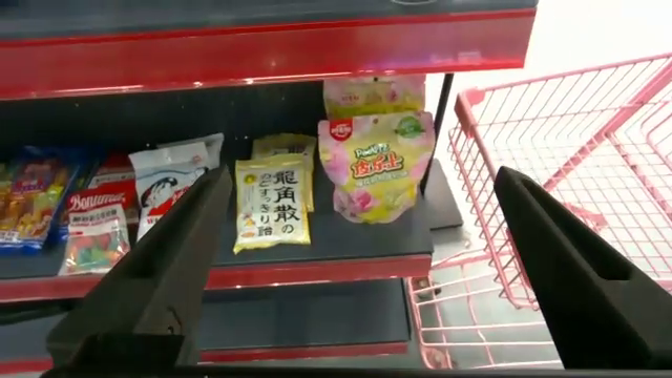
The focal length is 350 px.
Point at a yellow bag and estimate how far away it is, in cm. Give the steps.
Location: (273, 205)
Edges: (237, 205), (303, 200)
Apparent size = sqrt((303 - 237)**2 + (205 - 200)**2) = 66 px
Real size ~ 12.0 cm
Depth = focal length * real size / apparent size = 350 * 12.0 / 66 = 63.6 cm
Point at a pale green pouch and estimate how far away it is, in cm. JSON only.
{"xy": [375, 162], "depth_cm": 54.6}
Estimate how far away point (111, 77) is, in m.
0.290
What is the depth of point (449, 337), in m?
0.969
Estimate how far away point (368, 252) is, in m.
0.601
